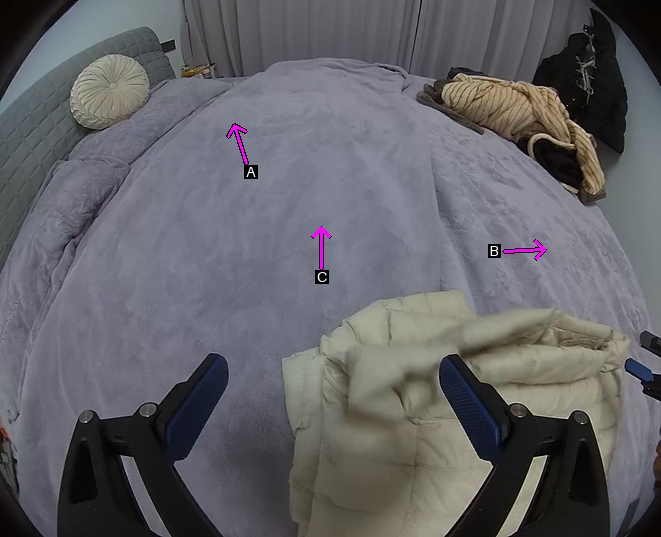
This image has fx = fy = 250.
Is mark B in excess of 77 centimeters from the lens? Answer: no
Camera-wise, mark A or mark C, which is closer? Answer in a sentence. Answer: It's mark C.
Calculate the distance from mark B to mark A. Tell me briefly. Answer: Roughly 68.7 centimeters.
